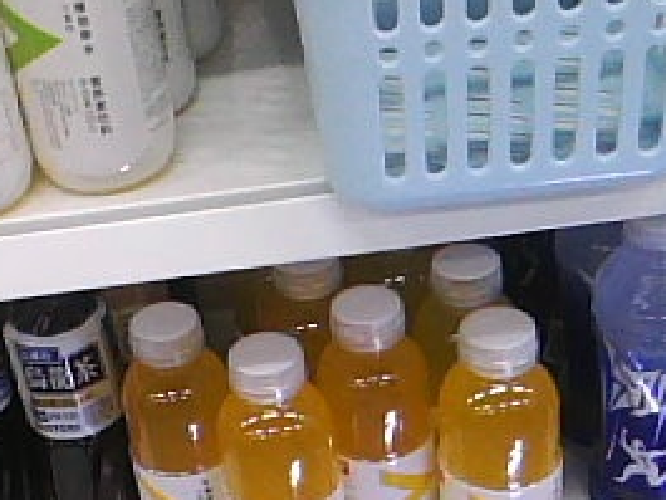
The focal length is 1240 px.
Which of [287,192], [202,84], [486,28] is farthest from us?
[202,84]

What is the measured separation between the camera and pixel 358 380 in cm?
66.4

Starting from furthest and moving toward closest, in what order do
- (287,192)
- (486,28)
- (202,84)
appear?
(202,84) > (287,192) > (486,28)

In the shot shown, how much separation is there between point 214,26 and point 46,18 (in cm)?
18.2

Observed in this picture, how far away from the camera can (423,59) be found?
0.47 metres

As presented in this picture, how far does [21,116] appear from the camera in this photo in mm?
542

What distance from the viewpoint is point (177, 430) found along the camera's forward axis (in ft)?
2.21

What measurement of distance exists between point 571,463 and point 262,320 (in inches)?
9.10

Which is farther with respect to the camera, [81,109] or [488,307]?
[488,307]

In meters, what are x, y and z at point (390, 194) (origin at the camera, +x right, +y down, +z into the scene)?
(0.023, -0.022, 0.505)

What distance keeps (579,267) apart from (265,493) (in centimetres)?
23.7

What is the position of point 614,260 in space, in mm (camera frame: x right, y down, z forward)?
(153, 7, 690)

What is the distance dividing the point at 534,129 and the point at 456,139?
0.099 feet

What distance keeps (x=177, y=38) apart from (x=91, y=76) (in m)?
0.09

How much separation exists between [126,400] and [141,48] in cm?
23.6

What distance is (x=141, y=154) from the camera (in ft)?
1.79

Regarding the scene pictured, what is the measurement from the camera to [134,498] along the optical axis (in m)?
0.76

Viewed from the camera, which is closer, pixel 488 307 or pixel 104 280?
pixel 104 280

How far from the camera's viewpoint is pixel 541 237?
2.604 feet

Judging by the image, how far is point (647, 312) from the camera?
676 mm

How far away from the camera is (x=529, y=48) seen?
1.543ft

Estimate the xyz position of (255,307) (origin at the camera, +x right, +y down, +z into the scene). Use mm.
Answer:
(-45, 34, 716)

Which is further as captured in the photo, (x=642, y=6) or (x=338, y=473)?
(x=338, y=473)
